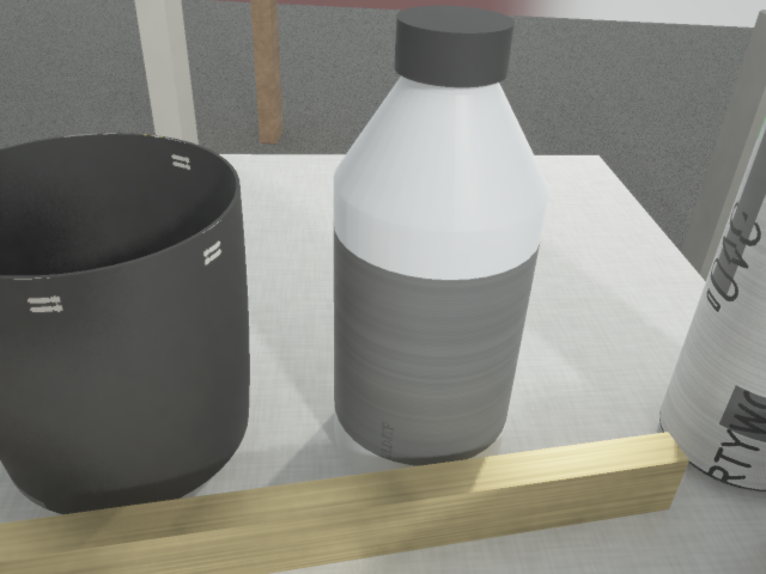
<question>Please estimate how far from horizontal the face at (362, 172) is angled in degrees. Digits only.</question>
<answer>58</answer>
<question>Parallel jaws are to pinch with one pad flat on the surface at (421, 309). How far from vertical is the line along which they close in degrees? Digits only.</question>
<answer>90</answer>
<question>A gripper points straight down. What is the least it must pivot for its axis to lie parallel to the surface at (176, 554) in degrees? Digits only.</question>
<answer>0</answer>
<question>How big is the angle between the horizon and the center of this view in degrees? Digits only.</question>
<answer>34</answer>
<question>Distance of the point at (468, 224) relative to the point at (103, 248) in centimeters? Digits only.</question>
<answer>15.4</answer>
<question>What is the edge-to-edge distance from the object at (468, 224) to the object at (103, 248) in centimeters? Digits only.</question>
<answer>2.8</answer>
